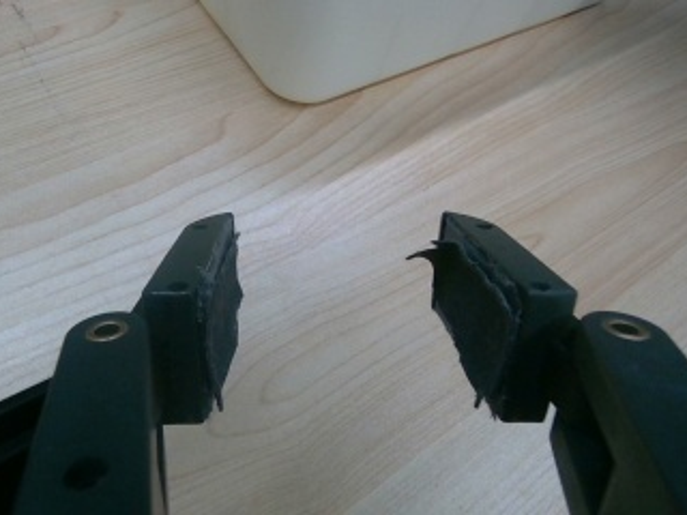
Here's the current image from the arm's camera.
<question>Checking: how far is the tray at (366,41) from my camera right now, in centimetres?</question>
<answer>22.1 cm</answer>
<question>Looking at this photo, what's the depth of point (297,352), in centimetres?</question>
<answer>17.9 cm</answer>
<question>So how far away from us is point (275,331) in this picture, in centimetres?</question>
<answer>18.2 cm</answer>
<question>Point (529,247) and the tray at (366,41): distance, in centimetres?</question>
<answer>12.4 cm</answer>
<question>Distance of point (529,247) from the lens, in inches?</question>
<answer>9.0 in</answer>
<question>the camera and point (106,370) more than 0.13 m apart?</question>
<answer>no</answer>
